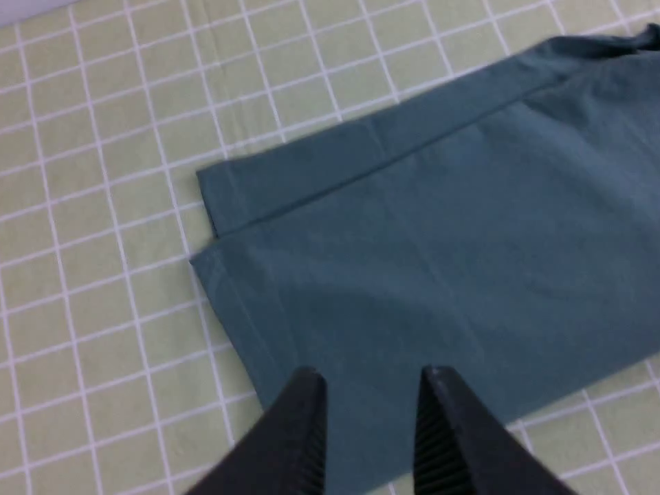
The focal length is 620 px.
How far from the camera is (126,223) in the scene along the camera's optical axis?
1.621ft

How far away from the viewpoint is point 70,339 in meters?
0.47

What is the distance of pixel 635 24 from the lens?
489 millimetres

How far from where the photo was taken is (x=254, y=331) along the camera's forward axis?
1.485 feet

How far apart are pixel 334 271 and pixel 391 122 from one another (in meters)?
0.13

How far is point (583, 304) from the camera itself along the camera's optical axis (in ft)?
1.36

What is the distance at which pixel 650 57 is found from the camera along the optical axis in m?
0.47

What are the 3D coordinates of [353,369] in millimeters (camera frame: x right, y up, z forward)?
(16, -86, 435)

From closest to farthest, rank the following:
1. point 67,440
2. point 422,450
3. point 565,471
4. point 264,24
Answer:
point 422,450 < point 565,471 < point 67,440 < point 264,24

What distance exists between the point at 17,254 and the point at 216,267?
0.525ft

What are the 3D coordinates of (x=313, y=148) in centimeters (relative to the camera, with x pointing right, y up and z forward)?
(-1.3, 7.8, 48.9)

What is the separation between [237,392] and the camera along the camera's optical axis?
1.451ft

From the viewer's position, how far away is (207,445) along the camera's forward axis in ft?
1.42

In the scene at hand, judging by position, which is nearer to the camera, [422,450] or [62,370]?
[422,450]

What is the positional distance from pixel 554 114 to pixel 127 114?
343 millimetres

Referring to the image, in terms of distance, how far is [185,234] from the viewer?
1.591 ft

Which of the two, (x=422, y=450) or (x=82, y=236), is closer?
(x=422, y=450)

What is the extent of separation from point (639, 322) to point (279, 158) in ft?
0.94

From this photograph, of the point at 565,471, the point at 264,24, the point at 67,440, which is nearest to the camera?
the point at 565,471

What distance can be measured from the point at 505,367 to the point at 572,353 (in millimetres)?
45

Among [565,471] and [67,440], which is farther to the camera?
[67,440]

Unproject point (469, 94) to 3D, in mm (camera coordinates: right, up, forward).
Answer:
(110, 121, 487)

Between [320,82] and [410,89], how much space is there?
0.242 feet
